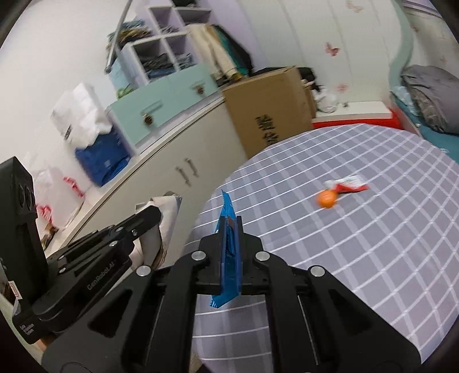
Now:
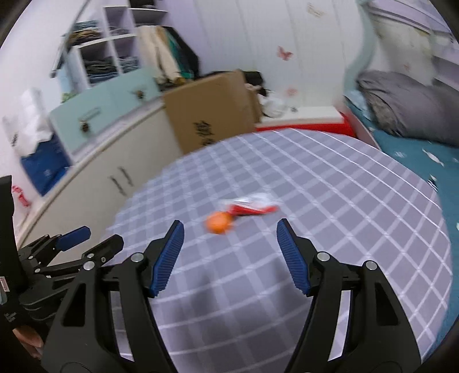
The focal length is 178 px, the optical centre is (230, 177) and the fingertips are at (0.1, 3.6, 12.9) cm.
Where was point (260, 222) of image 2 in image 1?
[358, 198]
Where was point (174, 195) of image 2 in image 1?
[272, 178]
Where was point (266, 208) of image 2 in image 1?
[361, 187]
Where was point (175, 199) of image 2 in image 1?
[275, 181]
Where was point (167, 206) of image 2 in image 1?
[269, 187]
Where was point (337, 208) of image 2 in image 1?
[409, 188]
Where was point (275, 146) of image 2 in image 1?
[353, 137]
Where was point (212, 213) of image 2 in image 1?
[319, 191]
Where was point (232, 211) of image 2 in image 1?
[338, 189]
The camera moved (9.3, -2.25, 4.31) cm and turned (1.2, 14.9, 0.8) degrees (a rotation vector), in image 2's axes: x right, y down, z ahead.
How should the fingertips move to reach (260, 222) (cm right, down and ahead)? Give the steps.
In image 1: (358, 198)
Lens distortion: too large to triangulate
Depth ≈ 21.0 cm
Right of the camera ≈ 3.6 cm
Down from the camera ≈ 5.5 cm
Offset = (right, down, depth) - fingertips = (3.6, 5.5, 21.0) - (0.1, 3.6, 12.9) = (3.5, 1.9, 8.1) cm
Would closing now pinch that exact spot? no
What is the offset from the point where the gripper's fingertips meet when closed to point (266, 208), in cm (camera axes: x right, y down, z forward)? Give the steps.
In image 1: (361, 187)
Lens distortion: too large to triangulate
Depth ≈ 22.4 cm
Right of the camera = (x - centre x) · depth / focal length = (266 - 230) · 22.4 / 178 = 4.5 cm
Down from the camera = (y - centre y) · depth / focal length = (208 - 177) · 22.4 / 178 = 3.9 cm
Offset = (right, down, depth) - fingertips = (4.5, 3.9, 22.4) - (0.1, 3.6, 12.9) = (4.4, 0.3, 9.5) cm
Would closing now pinch that exact spot? no
